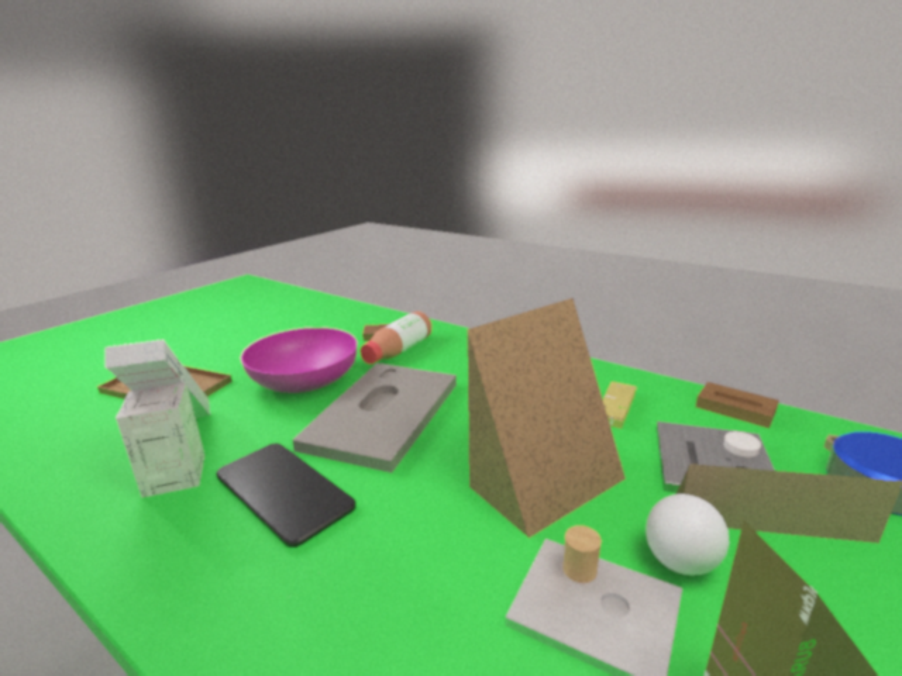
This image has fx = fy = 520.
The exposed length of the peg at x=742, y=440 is 0.8 cm.
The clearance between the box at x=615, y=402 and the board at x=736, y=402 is 6.8 cm.
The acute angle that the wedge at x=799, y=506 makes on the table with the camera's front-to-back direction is 80 degrees.
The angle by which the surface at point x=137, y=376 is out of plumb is 45 degrees.
